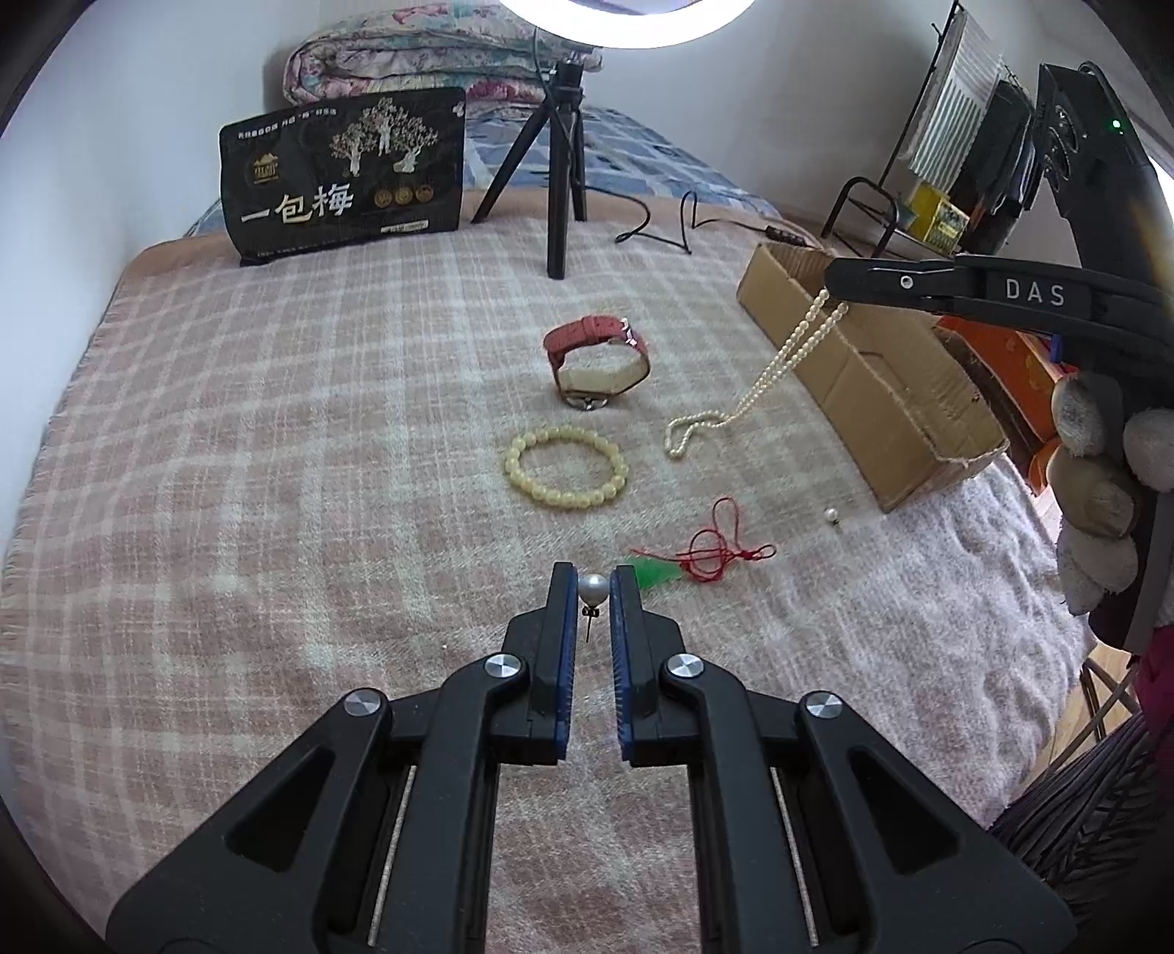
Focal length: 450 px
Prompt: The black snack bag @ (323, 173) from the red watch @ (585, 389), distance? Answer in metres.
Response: 0.309 metres

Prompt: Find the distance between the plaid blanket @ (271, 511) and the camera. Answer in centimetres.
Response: 18.2 centimetres

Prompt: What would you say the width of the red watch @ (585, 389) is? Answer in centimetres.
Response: 5.5 centimetres

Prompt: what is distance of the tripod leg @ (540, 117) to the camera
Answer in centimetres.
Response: 30.7 centimetres

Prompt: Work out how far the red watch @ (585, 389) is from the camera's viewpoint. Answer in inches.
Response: 10.5 inches

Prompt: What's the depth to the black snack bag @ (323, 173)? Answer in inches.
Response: 11.1 inches

